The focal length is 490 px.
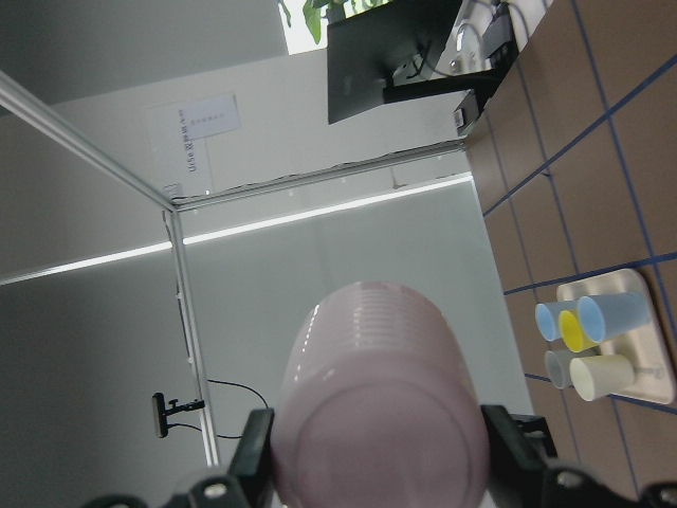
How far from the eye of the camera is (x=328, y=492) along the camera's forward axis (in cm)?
13.6

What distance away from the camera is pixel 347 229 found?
2625mm

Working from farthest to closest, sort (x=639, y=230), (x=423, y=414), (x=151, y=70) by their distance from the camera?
1. (x=151, y=70)
2. (x=639, y=230)
3. (x=423, y=414)

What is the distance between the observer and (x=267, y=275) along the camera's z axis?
2599 mm

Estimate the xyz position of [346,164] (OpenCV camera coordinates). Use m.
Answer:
(0.018, -0.276, 1.518)

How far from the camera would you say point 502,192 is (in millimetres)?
1279

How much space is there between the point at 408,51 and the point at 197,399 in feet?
3.631

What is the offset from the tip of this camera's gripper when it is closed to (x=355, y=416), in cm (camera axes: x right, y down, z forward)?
(-0.8, -1.4, -2.7)

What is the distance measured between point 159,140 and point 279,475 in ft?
9.446

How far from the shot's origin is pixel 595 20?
75.0 centimetres

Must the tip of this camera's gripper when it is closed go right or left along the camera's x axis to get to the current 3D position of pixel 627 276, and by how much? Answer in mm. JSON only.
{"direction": "right", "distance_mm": 462}

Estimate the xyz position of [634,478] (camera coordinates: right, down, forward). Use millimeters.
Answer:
(563, 432, 937)

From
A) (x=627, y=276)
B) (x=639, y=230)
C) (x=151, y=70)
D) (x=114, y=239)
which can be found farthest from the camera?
(x=151, y=70)

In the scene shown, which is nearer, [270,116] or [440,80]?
[440,80]

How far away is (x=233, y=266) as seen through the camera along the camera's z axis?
2615 millimetres

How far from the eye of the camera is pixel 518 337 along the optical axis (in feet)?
4.596

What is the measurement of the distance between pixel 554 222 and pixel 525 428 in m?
0.566

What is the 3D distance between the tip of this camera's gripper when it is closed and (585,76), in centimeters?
83.5

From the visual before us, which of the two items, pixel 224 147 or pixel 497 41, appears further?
pixel 224 147

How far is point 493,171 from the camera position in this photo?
51.41 inches

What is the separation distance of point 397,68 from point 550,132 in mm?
488

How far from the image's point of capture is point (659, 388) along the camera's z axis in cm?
79.0

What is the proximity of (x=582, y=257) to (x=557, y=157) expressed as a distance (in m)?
0.201

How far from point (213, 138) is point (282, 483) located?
9.161ft

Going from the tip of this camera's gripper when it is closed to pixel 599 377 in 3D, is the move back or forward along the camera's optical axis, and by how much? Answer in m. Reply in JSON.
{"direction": "forward", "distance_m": 0.686}

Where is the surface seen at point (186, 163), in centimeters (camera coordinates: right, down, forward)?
(-85.2, -50.1, 272.5)

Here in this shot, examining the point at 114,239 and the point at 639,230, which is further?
the point at 114,239
